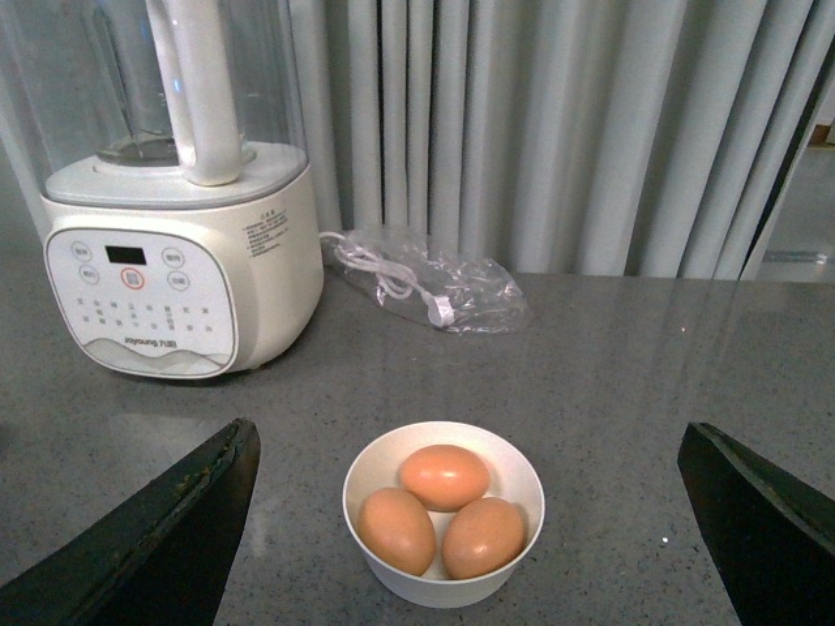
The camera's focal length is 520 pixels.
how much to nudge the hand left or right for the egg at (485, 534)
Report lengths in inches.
Right by 1.1 inches.
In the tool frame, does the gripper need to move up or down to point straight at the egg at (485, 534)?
Down.
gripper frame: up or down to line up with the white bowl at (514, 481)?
Down.
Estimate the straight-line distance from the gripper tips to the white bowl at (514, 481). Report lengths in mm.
About 249 millimetres.
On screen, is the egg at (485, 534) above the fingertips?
No.
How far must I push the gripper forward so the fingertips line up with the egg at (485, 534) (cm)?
About 11.1 centimetres.
